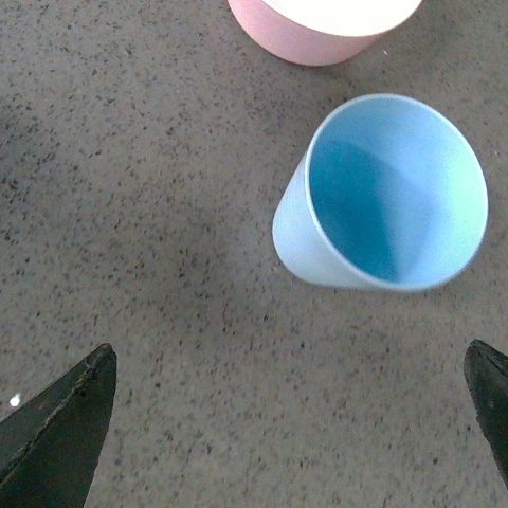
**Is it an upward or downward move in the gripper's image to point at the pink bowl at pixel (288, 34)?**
up

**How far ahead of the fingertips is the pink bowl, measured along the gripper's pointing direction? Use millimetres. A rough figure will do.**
177 millimeters

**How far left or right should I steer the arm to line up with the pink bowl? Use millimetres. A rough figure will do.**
right 10 millimeters

